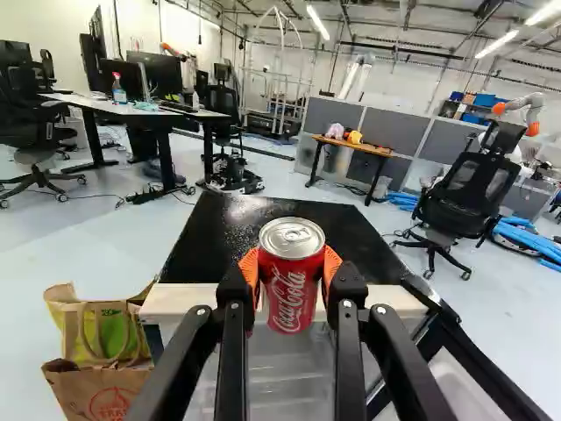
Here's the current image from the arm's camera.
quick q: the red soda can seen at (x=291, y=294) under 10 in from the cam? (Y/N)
Y
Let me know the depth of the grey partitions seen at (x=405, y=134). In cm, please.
About 282.9 cm from the camera.
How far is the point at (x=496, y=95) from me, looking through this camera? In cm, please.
I'd say 578.5 cm.
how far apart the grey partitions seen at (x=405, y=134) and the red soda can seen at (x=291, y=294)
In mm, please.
About 3316 mm, straight-line.
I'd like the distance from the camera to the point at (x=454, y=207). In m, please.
1.659 m from the camera.
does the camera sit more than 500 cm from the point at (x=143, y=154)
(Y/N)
N
